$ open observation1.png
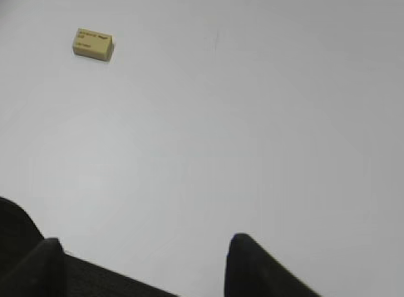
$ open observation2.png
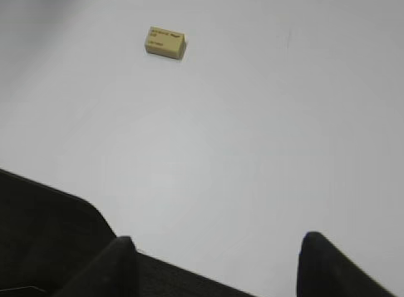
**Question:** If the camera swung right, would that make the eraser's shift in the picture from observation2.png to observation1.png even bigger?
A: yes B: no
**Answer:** A: yes

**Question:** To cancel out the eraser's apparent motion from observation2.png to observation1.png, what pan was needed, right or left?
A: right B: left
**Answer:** B: left

